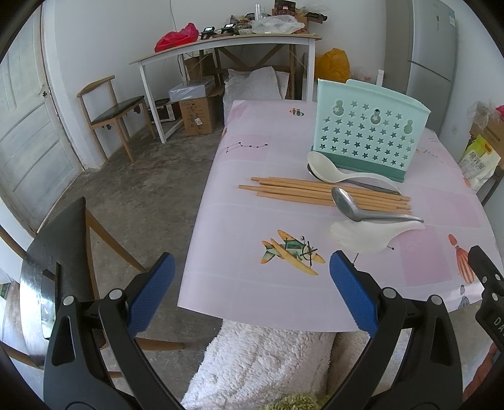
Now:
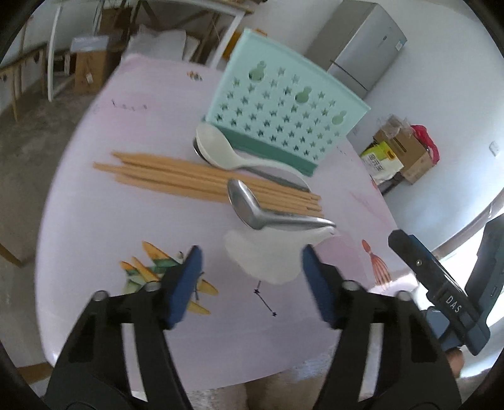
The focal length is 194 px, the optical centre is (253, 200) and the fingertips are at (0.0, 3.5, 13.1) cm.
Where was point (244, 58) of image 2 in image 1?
[325, 101]
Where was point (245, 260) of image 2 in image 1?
[346, 241]
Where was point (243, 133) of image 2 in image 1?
[343, 154]
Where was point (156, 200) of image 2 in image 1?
[285, 205]
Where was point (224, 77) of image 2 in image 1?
[317, 116]
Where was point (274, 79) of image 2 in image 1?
[351, 110]
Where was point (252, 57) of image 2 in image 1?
[331, 98]
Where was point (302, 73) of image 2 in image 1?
[369, 101]
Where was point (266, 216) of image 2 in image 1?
[362, 213]
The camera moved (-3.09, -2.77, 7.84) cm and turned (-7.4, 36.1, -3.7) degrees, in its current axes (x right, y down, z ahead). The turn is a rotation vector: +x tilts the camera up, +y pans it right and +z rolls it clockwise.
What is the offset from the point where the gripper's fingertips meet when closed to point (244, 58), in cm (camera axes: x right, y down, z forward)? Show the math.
In image 1: (325, 101)
Lens distortion: too large to triangulate
Estimated depth ≈ 16.0 cm
Right of the camera ≈ -0.9 cm
Down from the camera ≈ -14.6 cm
Offset = (right, down, depth) - fingertips = (-0.9, -14.6, 16.0) - (0.0, 3.5, 13.1) = (-0.9, -18.1, 2.9) cm
Between the fingers? no
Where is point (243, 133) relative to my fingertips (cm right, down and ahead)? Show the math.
In image 1: (343, 154)
Lens distortion: too large to triangulate
Estimated depth ≈ 23.4 cm
Right of the camera ≈ -1.2 cm
Down from the camera ≈ -8.5 cm
Offset = (right, down, depth) - fingertips = (-1.2, -8.5, 23.4) - (0.0, 3.5, 13.1) = (-1.2, -12.0, 10.3) cm
Between the fingers? no
